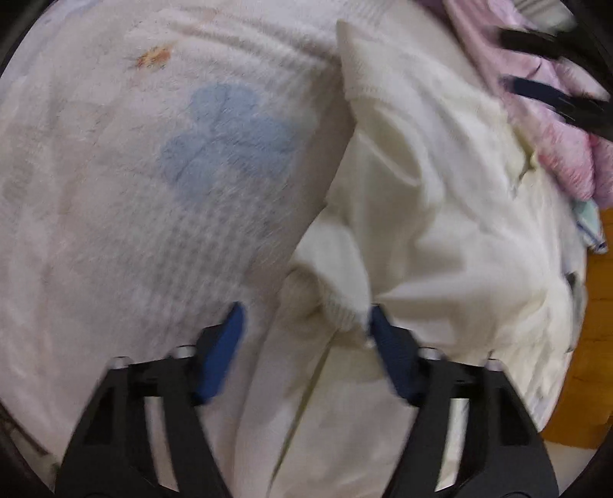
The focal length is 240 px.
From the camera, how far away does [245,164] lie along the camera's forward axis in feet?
0.417

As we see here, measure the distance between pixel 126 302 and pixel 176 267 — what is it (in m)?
0.042

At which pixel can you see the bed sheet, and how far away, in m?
(114, 172), 0.101 m

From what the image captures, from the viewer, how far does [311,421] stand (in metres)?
0.127

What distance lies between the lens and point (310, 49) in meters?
0.151

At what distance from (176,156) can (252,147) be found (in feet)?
0.151

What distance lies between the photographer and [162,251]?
114 mm

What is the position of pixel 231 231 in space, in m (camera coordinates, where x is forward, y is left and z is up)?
(0.126, 0.043, 0.008)

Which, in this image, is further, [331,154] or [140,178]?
[331,154]

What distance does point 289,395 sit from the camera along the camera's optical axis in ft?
0.411

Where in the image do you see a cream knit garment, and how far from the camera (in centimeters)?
(440,229), 15.8 centimeters

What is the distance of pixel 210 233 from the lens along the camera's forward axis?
0.123 metres

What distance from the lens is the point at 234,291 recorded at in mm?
128

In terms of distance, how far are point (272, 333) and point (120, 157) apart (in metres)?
0.146

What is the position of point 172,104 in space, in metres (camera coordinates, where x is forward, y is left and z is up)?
(0.114, 0.090, 0.094)

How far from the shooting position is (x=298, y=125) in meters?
0.138

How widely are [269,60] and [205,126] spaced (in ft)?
0.263

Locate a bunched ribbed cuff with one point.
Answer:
[326, 299]
